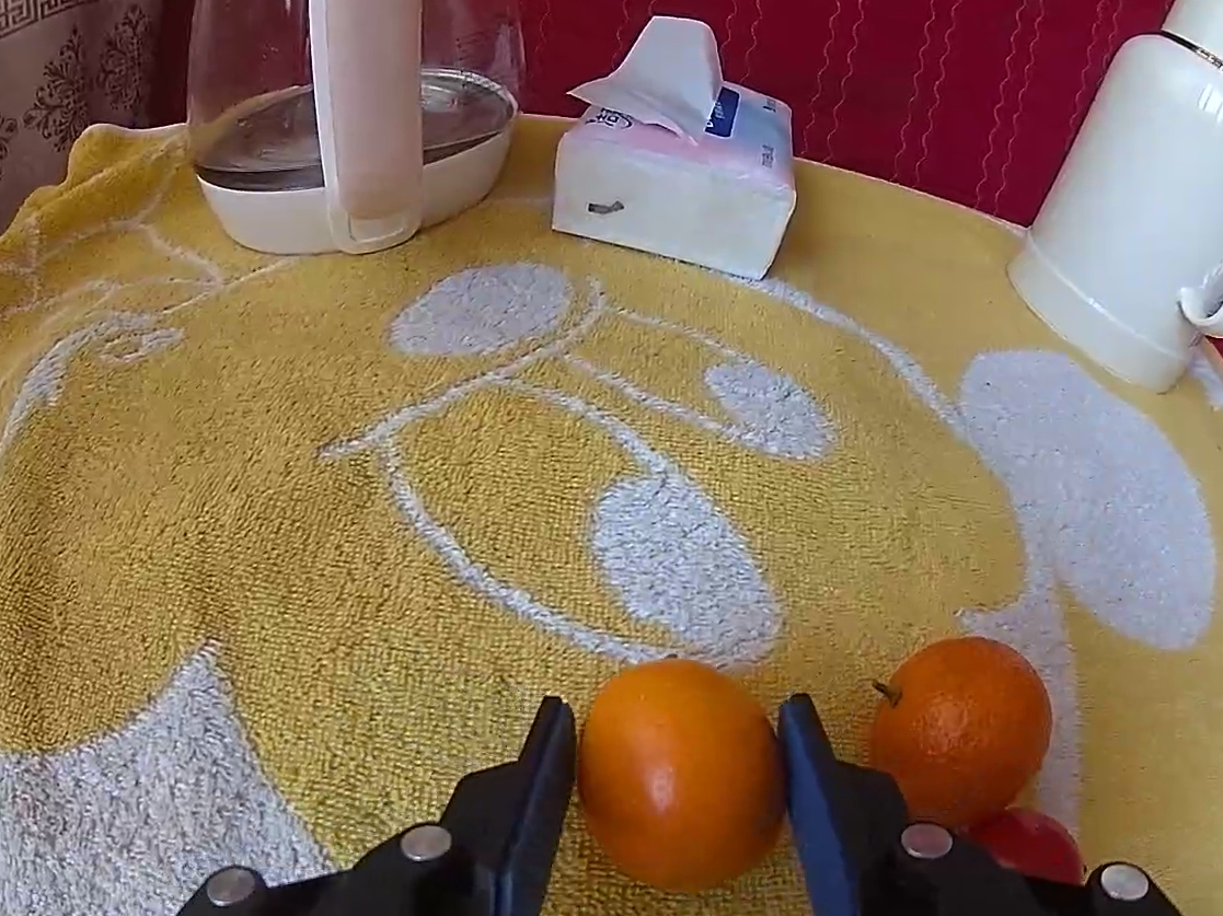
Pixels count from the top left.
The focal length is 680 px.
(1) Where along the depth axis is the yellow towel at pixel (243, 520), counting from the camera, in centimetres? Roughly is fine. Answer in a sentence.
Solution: The camera sees the yellow towel at pixel (243, 520) at a depth of 14 centimetres.
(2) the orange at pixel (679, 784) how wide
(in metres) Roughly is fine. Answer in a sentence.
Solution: The orange at pixel (679, 784) measures 0.03 metres across.
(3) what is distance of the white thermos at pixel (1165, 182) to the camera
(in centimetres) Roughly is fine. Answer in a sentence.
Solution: The range from the camera to the white thermos at pixel (1165, 182) is 22 centimetres.
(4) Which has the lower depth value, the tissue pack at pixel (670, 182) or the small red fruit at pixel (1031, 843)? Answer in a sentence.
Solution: Between the tissue pack at pixel (670, 182) and the small red fruit at pixel (1031, 843), the lens is nearest to the small red fruit.
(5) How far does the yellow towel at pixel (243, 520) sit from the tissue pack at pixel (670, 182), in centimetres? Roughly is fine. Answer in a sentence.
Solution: The distance of the tissue pack at pixel (670, 182) from the yellow towel at pixel (243, 520) is about 19 centimetres.
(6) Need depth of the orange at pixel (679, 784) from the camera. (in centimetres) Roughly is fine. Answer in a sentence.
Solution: The orange at pixel (679, 784) is at a depth of 10 centimetres.
